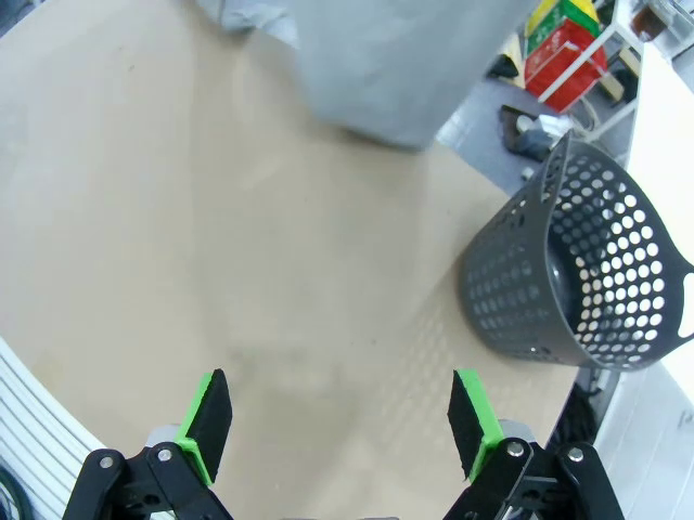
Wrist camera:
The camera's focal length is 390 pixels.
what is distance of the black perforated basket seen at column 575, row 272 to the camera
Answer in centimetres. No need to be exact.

Approximately 53 centimetres.

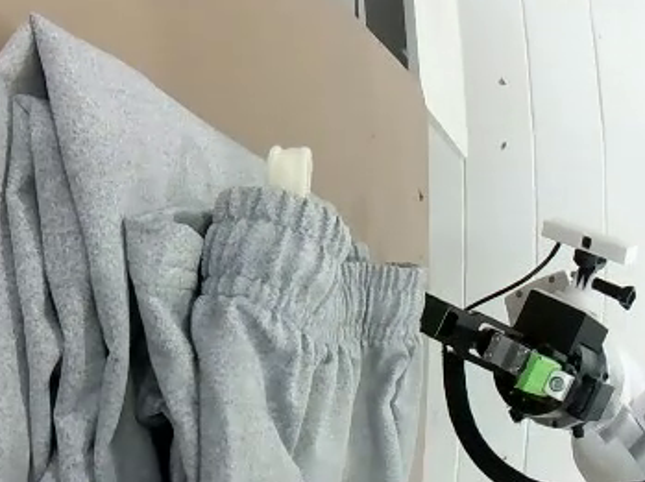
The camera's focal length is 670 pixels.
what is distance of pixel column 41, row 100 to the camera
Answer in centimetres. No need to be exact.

Approximately 17 centimetres.

